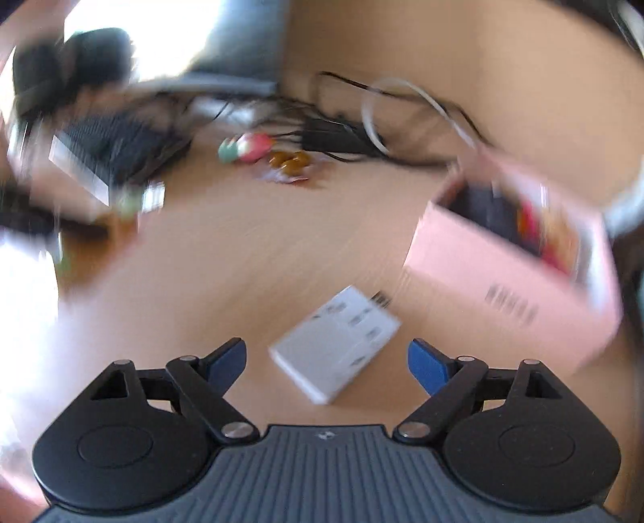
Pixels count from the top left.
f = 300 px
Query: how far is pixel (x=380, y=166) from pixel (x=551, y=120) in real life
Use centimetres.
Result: 25 cm
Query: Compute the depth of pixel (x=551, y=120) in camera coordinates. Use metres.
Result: 0.27 m
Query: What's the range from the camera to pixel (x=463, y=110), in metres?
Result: 0.34 m
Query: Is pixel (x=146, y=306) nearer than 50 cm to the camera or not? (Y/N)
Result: Y
